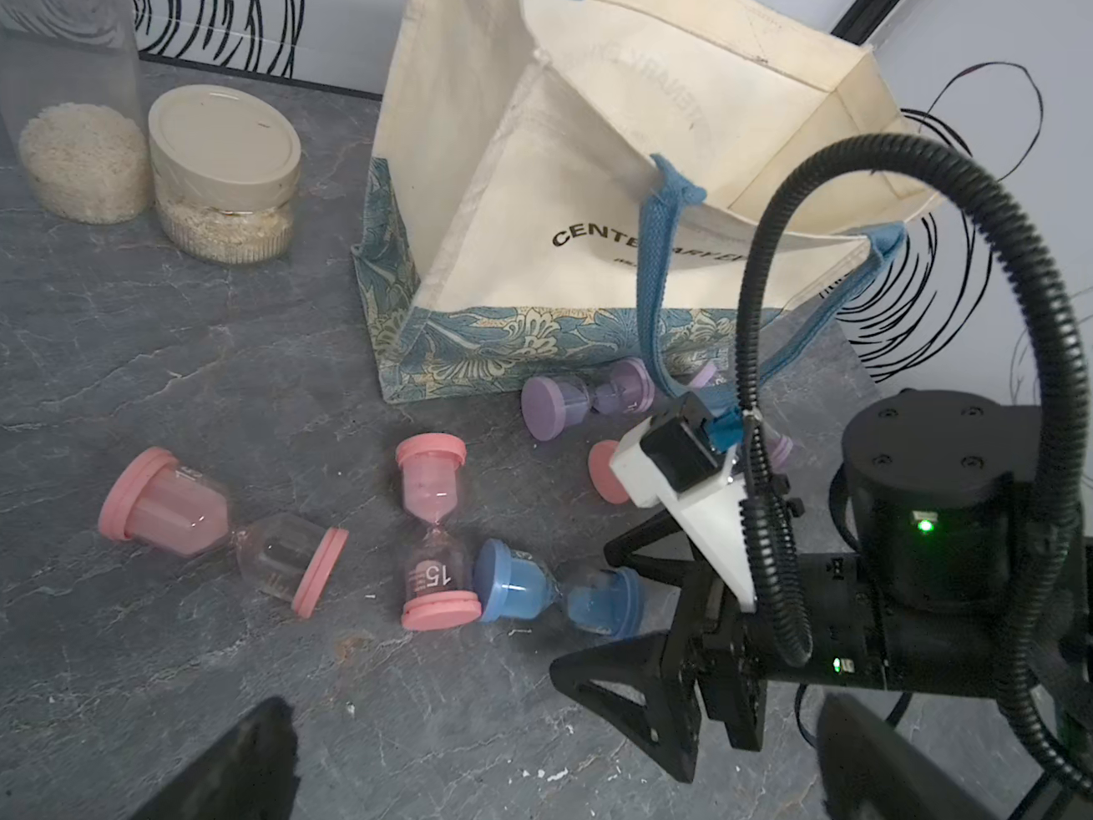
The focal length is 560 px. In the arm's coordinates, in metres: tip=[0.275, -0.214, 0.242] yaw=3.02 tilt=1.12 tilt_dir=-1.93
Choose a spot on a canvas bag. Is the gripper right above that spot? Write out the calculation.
Canvas bag: pixel (600, 69)
Going straight down, the gripper lands at: (335, 770)
Error right in the image ≈ 0.070 m
Error up in the image ≈ 0.376 m
Image right, in the arm's axes = (cos(yaw), sin(yaw)) = (cos(3.02), sin(3.02)) = (-0.993, 0.121)
Image up, in the arm's axes = (-sin(yaw), cos(yaw)) = (-0.121, -0.993)
Move = error right · image right + error up · image up = 0.070 · (-0.993, 0.121) + 0.376 · (-0.121, -0.993) = (-0.115, -0.365) m
Goal = tip + move = (0.275, -0.214) + (-0.115, -0.365) = (0.160, -0.579) m
Length of the move = √((-0.115)² + (-0.365)²) = 0.383 m
Lined up (within 0.02 m)? 0.383 ≥ 0.02, so no
